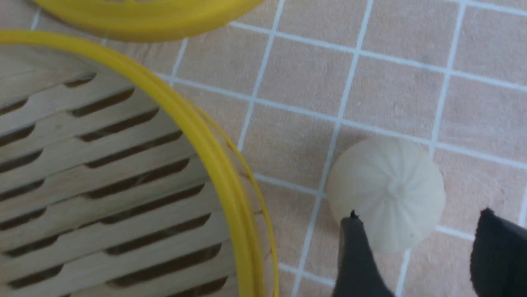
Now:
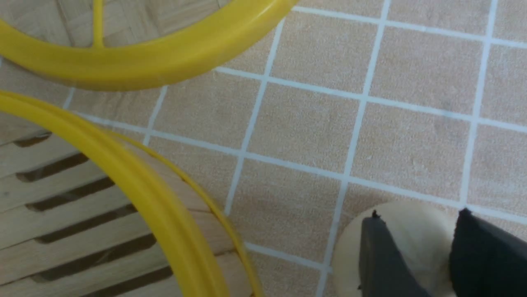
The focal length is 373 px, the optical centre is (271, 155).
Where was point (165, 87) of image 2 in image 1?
[186, 39]
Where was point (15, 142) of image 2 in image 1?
[64, 83]
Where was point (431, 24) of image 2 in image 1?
out of view
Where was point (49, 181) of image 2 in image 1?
[96, 117]
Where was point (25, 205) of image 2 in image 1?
[74, 136]
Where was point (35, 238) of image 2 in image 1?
[84, 164]
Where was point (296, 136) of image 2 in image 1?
[298, 85]
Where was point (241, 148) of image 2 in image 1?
[252, 94]
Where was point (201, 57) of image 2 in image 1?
[218, 13]
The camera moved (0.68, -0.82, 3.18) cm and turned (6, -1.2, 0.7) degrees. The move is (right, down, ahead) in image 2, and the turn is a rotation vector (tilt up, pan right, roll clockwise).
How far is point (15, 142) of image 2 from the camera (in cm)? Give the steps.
In image 1: (64, 83)
Lens distortion: small
Corrected for the turn = (64, 83) rotated by (-6, 1.2, -0.7) degrees = (76, 126)
Parallax in x = 76 - 15 = 61 px
Pixels from centre = 76 - 271 = -195 px
Depth = (focal length * move right - pixels from centre * move ahead) / parallax = (373 * 0.68 - (-195) * 3.18) / 61 = (253.64 - (-620.1)) / 61 = 873.74 / 61 = 14.3 cm
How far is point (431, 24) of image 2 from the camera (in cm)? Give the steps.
In image 1: out of view, so can't triangulate
Depth by eye ~ 16.8 cm
